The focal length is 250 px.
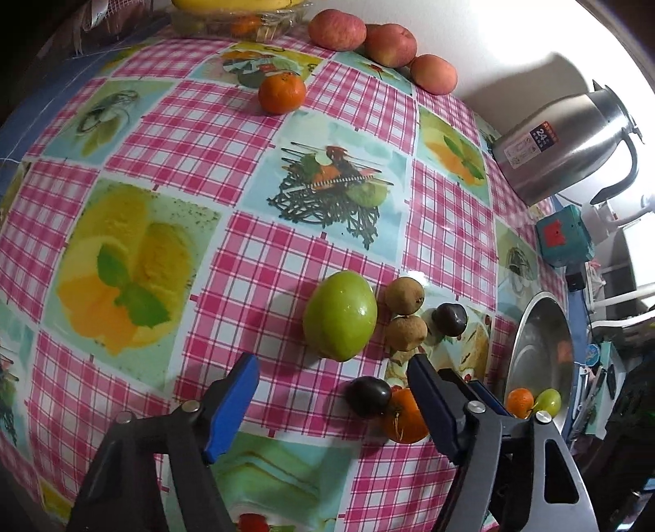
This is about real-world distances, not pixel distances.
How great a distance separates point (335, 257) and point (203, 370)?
108 mm

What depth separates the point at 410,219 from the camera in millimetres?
194

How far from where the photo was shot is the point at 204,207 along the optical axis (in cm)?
14.1

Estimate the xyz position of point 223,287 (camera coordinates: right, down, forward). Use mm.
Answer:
(-63, -1, 137)

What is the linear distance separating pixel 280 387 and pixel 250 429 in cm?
3.2

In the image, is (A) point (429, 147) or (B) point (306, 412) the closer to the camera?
(B) point (306, 412)

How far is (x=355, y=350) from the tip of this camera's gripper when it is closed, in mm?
14

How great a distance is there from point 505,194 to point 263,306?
342 millimetres

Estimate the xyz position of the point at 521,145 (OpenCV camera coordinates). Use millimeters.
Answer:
(277, -208, 244)

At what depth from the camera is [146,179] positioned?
128mm

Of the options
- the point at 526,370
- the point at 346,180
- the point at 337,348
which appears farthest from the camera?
the point at 526,370

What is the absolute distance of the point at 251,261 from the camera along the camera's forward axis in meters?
0.146

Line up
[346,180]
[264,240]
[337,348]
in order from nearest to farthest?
[337,348] < [264,240] < [346,180]

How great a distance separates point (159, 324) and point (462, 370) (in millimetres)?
225

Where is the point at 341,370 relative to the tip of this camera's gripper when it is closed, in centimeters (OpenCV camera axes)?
(0.6, 1.6, 2.0)

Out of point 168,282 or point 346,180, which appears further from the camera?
point 346,180

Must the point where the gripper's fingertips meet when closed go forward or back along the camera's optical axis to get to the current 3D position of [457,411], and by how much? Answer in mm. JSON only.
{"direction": "back", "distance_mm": 58}

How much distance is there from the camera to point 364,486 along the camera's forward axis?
0.446 feet

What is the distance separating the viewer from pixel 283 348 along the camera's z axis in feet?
0.465

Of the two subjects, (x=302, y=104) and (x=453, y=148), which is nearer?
(x=302, y=104)

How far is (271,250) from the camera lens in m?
0.151

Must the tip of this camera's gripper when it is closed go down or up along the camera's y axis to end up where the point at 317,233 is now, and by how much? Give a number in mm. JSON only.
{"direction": "up", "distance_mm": 71}

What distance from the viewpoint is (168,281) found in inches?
4.94

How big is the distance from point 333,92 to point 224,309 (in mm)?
231

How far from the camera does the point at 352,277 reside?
0.135 meters

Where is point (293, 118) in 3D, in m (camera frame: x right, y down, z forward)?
(-0.033, -0.145, 0.178)

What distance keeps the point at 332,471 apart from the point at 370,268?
0.142 meters
